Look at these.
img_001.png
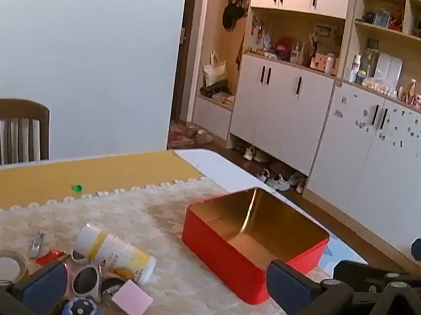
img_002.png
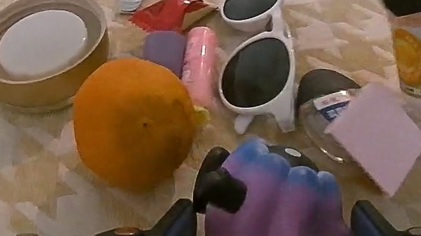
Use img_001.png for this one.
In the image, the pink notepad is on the left.
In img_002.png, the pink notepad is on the right.
